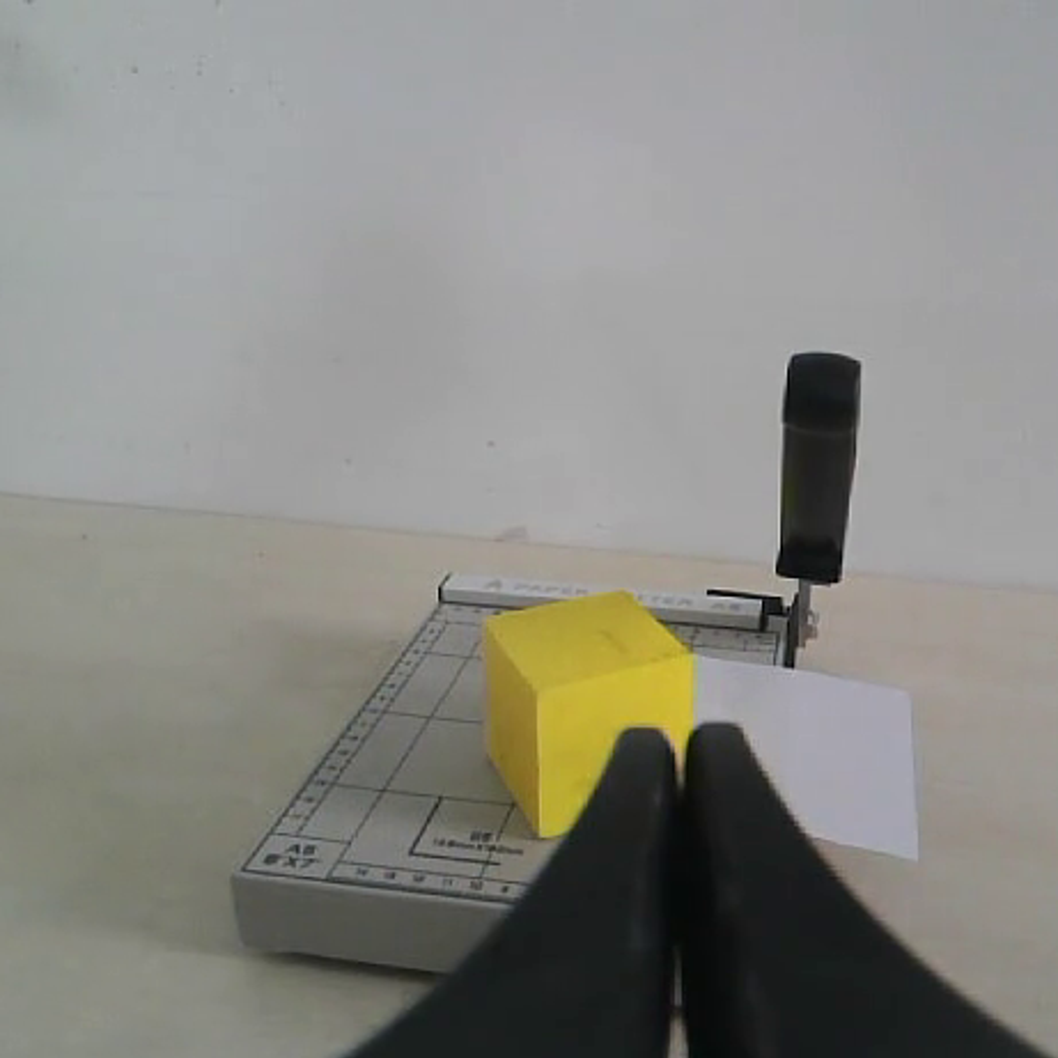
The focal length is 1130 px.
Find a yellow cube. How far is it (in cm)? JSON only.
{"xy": [588, 666], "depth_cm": 40.2}
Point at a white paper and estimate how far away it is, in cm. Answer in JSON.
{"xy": [829, 740], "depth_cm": 46.5}
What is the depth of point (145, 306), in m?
0.722
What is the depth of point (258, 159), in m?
0.673
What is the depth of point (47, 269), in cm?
72.4
